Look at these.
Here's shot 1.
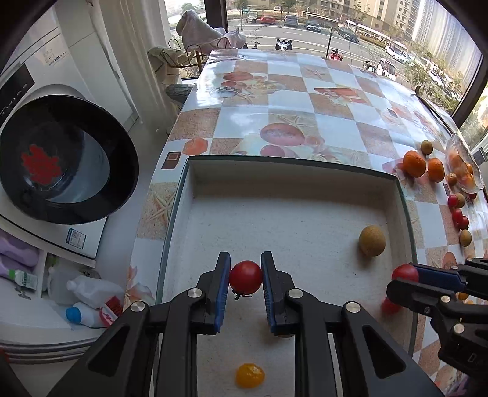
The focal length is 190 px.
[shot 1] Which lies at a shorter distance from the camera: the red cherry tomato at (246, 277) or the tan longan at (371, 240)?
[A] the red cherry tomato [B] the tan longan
[A] the red cherry tomato

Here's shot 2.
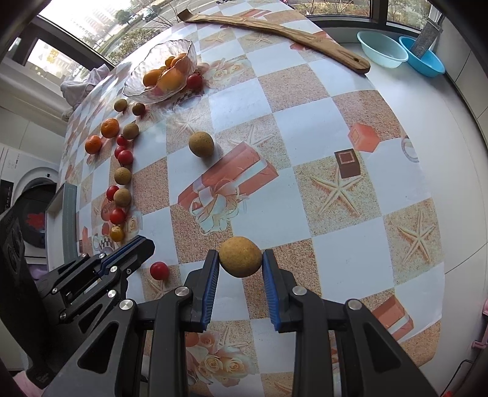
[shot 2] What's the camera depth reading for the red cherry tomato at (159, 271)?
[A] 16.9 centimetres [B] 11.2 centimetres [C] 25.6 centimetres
[A] 16.9 centimetres

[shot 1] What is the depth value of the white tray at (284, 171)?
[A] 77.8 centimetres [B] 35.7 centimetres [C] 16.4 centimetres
[C] 16.4 centimetres

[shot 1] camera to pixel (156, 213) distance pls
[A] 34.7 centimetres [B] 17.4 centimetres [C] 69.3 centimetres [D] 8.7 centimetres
[B] 17.4 centimetres

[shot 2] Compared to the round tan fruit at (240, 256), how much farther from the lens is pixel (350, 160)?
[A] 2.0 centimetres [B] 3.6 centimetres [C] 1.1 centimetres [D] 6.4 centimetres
[B] 3.6 centimetres

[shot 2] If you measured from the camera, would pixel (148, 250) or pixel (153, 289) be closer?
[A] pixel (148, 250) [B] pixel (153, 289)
[A] pixel (148, 250)

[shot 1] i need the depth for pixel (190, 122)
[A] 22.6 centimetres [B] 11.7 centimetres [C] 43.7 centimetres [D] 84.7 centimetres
[A] 22.6 centimetres

